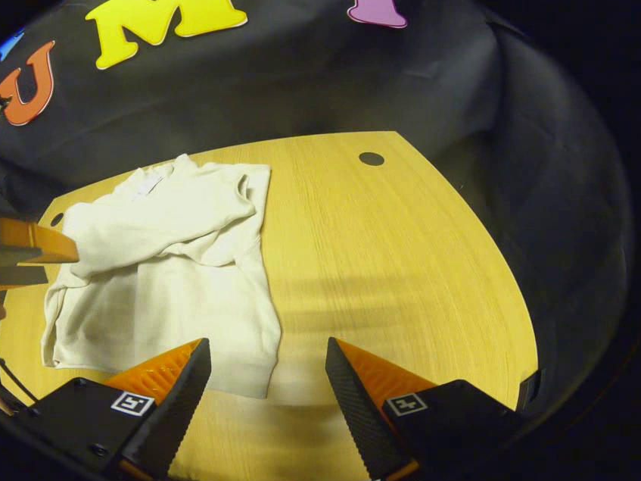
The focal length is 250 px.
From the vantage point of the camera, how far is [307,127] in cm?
57.8

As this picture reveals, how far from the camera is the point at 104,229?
0.29 meters

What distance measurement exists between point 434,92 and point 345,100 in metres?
0.29

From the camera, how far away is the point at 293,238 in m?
0.36

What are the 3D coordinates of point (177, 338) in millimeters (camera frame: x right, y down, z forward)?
(-171, 140, 240)

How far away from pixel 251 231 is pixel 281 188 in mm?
132

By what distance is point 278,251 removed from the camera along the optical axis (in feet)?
1.14

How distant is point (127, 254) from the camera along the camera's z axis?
0.930 feet

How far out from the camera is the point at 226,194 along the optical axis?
373 millimetres

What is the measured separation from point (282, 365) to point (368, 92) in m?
0.68

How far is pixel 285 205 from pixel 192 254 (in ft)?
0.60

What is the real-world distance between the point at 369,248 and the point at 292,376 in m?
0.22

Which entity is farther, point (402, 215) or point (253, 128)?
point (253, 128)

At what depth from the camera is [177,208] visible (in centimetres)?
39.6

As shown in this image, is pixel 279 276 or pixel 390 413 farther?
pixel 279 276

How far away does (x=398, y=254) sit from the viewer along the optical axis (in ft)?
1.13

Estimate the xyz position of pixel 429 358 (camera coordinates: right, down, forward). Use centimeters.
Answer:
(14.1, 15.8, 24.2)

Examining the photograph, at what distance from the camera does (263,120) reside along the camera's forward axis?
0.53m

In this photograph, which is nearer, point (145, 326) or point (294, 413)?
point (294, 413)

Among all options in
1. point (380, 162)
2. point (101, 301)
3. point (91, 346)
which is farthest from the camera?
point (380, 162)

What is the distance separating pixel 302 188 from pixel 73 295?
19.44 inches

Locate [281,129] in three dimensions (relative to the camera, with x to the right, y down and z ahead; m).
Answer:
(-0.087, -0.328, 0.565)

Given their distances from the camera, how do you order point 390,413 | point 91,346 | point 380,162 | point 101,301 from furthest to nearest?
point 380,162 > point 101,301 > point 91,346 > point 390,413
